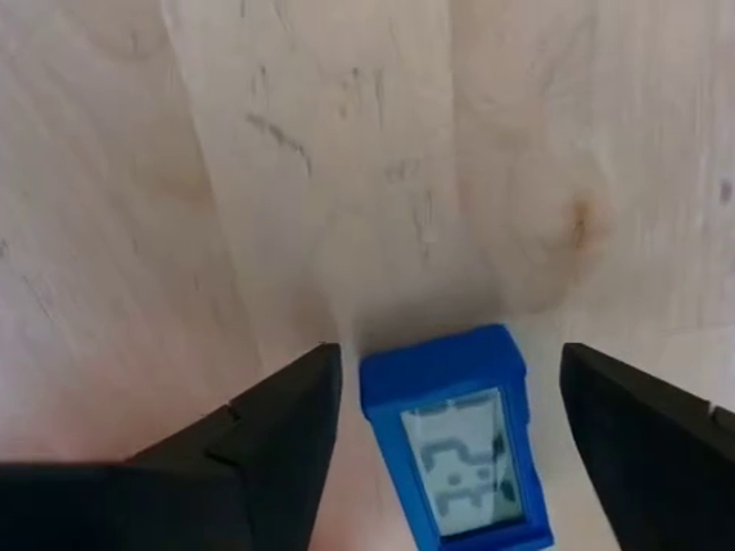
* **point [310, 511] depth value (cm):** 8.6
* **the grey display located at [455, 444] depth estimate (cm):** 11.0
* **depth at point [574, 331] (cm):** 11.8
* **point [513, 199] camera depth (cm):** 10.1
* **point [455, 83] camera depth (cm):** 9.0
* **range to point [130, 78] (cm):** 8.7
